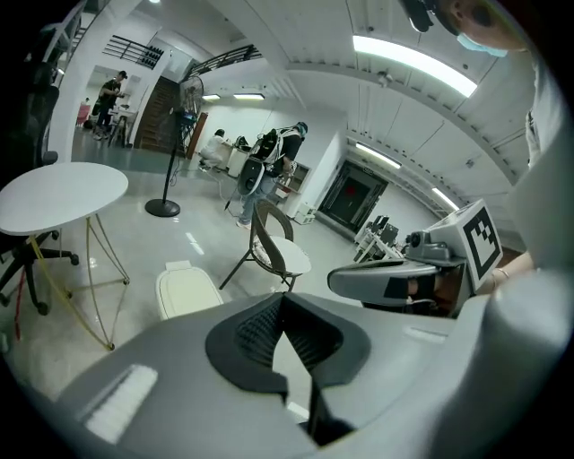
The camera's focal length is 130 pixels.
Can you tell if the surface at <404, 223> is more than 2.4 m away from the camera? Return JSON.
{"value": true}

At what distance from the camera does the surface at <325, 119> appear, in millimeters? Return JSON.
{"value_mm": 2606}

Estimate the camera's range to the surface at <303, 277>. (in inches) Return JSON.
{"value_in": 59.7}

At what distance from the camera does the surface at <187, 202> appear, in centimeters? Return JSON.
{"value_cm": 172.1}

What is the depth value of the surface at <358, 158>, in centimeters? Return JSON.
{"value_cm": 410.5}

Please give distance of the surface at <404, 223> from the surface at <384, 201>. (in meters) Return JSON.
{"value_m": 1.096}

